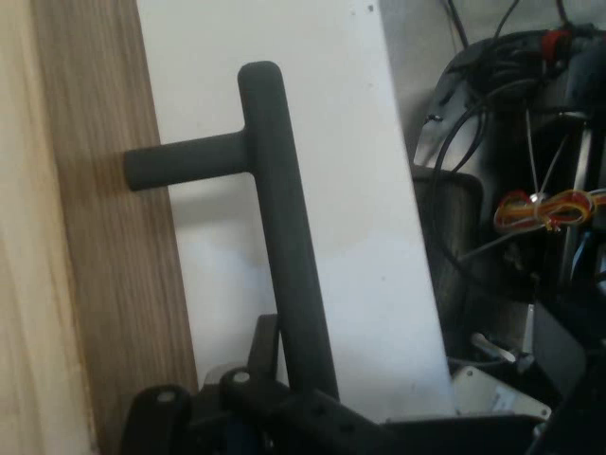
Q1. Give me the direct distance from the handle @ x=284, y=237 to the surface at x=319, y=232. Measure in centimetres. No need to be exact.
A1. Approximately 9 centimetres

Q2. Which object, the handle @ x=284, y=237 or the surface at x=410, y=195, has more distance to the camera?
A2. The surface at x=410, y=195

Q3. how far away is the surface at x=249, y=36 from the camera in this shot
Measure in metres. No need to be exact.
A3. Approximately 0.26 metres

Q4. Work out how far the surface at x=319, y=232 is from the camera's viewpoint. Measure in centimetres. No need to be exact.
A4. Approximately 25 centimetres

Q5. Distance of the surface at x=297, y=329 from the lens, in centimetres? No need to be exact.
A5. Approximately 16 centimetres

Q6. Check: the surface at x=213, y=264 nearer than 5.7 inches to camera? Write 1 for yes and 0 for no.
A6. 0

